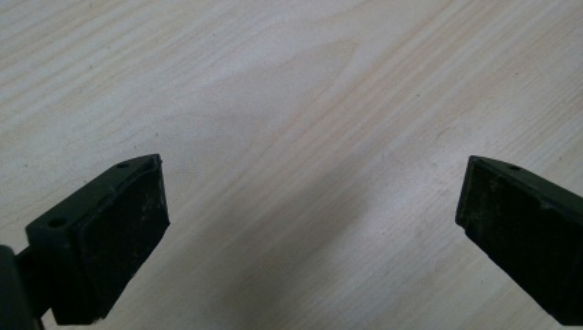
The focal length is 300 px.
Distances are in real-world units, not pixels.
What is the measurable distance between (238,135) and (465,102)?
10.9 centimetres

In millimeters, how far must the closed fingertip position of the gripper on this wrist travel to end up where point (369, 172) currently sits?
33

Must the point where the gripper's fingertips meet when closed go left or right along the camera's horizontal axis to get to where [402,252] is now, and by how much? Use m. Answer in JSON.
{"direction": "right", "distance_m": 0.039}

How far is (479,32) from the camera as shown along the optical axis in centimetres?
14.8

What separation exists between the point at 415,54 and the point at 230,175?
104 mm

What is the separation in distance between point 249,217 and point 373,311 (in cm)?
6.7

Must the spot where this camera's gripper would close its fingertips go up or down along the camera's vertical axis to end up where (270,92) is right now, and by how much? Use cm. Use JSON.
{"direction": "up", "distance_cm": 3.8}

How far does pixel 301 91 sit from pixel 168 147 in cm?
6.2

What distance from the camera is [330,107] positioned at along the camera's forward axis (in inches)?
5.27

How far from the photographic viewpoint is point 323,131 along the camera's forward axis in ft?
0.435

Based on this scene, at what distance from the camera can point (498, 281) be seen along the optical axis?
5.38 inches

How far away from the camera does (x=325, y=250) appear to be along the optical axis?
128 millimetres

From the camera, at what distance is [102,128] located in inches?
4.77

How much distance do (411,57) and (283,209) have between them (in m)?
0.094

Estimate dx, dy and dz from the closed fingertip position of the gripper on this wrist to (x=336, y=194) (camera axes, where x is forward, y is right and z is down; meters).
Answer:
(0.018, 0.009, 0.007)

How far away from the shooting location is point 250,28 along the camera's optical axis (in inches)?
5.23

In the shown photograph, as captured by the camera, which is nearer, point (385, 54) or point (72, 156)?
point (72, 156)

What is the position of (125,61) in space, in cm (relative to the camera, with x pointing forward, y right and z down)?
(12.5, -6.9, -4.4)

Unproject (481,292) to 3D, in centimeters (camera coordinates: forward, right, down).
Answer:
(13.5, 8.8, 5.9)

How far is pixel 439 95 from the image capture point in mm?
141

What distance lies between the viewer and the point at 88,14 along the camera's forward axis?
125 mm

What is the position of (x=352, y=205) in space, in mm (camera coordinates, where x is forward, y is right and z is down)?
(131, 28, 18)
